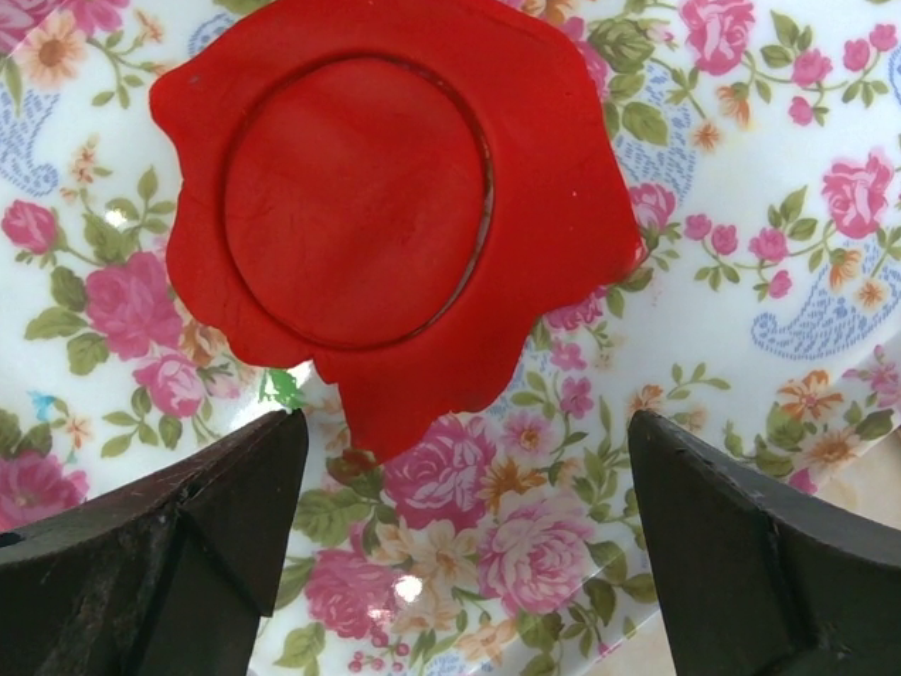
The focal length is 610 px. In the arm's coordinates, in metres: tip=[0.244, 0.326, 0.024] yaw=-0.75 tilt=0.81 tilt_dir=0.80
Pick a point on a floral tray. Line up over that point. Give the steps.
Floral tray: at (843, 131)
Spot straight below the gripper: (462, 419)
Offset right in the picture ~ 0.094 m
Offset up in the picture ~ 0.072 m
Picture right, in the arm's axes = (cos(yaw), sin(yaw)) = (cos(-0.75), sin(-0.75)) = (0.732, -0.682)
Picture up, in the arm's axes = (-sin(yaw), cos(yaw)) = (0.682, 0.732)
Move = offset right * picture right + offset up * picture up = 0.094 * (0.732, -0.682) + 0.072 * (0.682, 0.732) = (0.118, -0.011) m
Goal = tip + move = (0.244, 0.326) + (0.118, -0.011) = (0.362, 0.315) m
Length of the move = sqrt(0.118**2 + (-0.011)**2) = 0.119 m
Lined up to begin with (within 0.02 m)? 0.119 >= 0.02, so no
